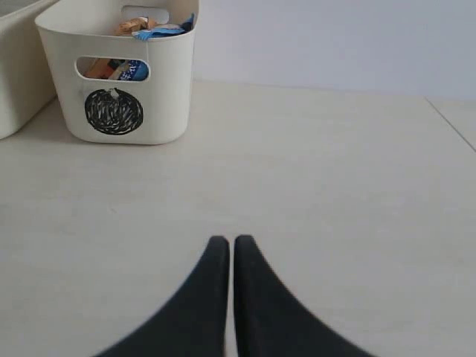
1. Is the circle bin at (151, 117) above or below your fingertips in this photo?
above
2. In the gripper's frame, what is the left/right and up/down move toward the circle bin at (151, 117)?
0.10 metres to the left and 0.03 metres down
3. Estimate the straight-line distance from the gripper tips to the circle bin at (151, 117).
roughly 0.35 metres
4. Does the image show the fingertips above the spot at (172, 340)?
yes
